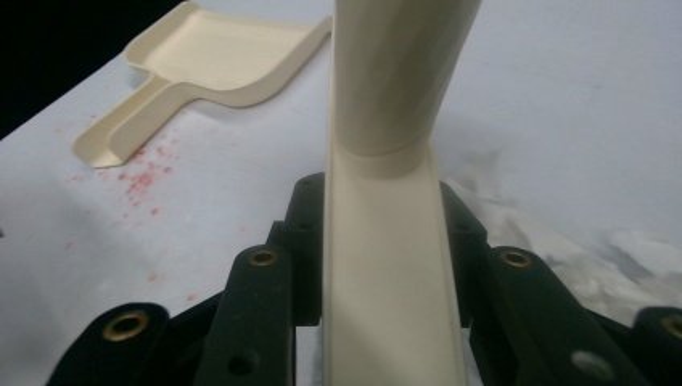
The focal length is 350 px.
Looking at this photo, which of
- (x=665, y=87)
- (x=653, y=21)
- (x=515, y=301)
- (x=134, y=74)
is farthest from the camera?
(x=134, y=74)

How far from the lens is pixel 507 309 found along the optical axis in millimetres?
60

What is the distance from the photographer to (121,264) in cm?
19.3

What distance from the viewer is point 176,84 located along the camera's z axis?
0.821 feet

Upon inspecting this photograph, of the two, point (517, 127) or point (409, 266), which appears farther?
point (517, 127)

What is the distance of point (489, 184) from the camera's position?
16.5 cm

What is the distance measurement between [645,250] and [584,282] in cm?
2.7

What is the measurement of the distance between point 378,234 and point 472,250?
2.2 cm

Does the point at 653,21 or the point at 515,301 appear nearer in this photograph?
the point at 515,301

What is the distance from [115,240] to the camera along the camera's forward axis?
204mm

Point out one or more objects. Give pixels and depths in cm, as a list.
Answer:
- brush (391, 266): 7.7 cm

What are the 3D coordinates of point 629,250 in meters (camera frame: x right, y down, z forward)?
(0.112, 0.022, 0.134)

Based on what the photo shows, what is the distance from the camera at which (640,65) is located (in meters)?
0.182

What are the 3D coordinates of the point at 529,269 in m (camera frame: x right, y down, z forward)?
(0.038, 0.015, 0.069)

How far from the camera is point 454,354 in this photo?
0.067 m

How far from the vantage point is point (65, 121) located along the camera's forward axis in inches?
11.63

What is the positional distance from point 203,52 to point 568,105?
27.9cm

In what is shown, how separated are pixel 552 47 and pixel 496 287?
19.9 cm
